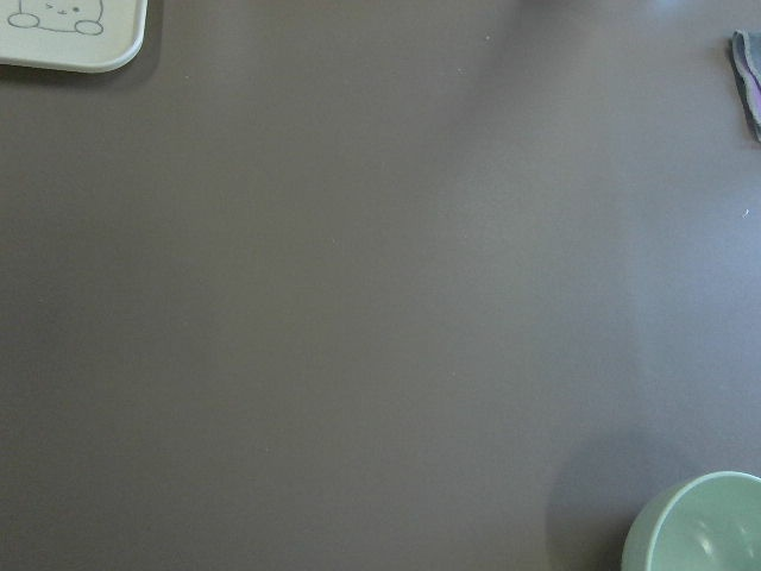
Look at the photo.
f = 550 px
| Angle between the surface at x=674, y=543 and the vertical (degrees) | 79 |
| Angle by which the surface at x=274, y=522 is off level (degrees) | 0 |
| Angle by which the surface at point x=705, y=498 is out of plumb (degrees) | 32 |
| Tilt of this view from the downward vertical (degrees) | 21 |
